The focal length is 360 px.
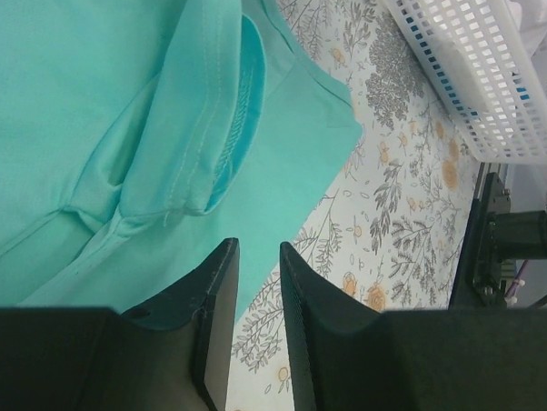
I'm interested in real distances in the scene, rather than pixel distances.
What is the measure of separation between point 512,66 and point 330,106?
207 millimetres

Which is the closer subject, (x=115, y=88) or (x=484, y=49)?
(x=115, y=88)

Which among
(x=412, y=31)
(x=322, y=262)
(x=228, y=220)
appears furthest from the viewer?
(x=412, y=31)

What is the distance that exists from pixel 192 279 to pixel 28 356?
6.8 centimetres

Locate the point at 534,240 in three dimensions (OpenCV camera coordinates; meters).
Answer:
(0.316, 0.042, 0.438)

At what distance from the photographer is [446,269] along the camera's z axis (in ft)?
1.321

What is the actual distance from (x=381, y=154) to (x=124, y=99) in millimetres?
245

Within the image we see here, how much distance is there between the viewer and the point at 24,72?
158 mm

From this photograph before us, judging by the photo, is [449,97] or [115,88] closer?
[115,88]

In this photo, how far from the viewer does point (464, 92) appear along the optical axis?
0.415 meters

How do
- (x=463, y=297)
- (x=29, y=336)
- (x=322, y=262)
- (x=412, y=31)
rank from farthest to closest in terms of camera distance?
(x=463, y=297)
(x=412, y=31)
(x=322, y=262)
(x=29, y=336)

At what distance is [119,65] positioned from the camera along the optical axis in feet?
0.598

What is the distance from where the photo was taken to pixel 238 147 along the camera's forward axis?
19.1 centimetres

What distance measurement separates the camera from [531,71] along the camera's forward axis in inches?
13.99

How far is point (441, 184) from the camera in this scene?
1.392 feet

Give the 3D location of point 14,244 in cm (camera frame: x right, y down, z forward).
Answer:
(-10.9, 1.6, 14.4)

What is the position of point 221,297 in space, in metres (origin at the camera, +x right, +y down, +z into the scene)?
(-0.013, 0.022, 0.086)

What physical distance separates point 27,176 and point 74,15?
3.37 inches

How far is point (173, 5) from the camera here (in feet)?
0.682

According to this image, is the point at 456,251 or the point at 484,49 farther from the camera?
the point at 456,251

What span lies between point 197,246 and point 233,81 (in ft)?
0.312

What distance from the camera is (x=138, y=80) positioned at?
0.617 feet

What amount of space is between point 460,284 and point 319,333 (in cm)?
44.0
